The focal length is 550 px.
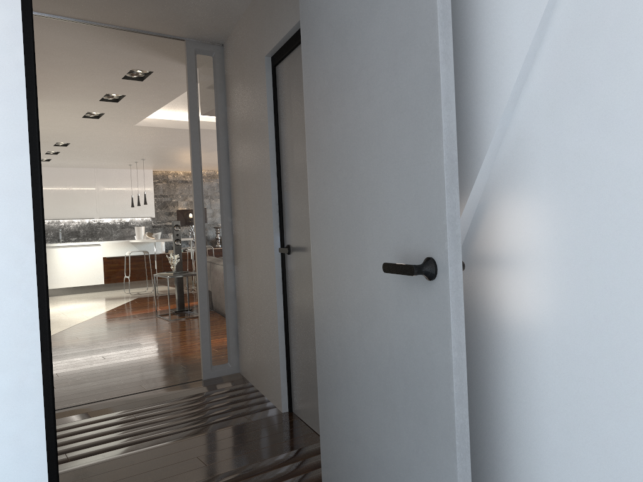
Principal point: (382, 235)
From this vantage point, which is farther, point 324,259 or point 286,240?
point 286,240

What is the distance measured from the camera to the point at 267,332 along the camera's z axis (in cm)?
346

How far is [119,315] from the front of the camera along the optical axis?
7548 millimetres

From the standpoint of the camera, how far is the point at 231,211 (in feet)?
13.8

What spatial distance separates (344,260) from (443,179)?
65cm

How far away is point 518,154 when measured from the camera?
1.36 meters

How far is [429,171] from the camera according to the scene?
4.56 feet

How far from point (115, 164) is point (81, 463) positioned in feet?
30.7

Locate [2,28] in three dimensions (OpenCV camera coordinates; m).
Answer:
(-1.04, -0.57, 1.52)

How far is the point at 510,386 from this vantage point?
4.68ft

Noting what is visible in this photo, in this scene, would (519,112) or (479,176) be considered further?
(479,176)

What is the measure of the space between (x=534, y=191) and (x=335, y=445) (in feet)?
4.13

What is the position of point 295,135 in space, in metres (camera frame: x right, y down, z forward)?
(-0.47, -0.54, 2.98)

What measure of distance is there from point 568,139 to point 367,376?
3.21 ft

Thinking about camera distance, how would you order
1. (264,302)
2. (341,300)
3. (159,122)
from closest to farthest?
(341,300)
(264,302)
(159,122)

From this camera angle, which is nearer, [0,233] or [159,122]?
[0,233]

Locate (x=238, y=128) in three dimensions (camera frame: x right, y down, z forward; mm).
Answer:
(-1003, -747, 3869)

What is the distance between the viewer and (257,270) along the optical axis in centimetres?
362

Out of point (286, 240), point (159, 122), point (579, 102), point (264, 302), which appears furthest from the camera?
point (159, 122)

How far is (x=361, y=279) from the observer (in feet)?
5.82

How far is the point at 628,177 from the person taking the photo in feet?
3.55

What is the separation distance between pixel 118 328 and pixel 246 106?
4.11 metres

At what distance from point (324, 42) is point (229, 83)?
2347 mm
